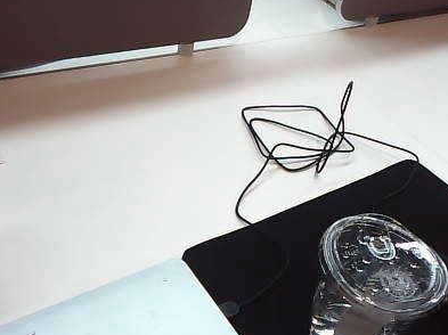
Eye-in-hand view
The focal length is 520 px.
Q1. Is the lid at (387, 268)'s pixel x-coordinate greater than half the image width?
A1. yes

Q2. Sharing only one half of the picture, right or left, which half would mostly leave out the lid?
A2. left

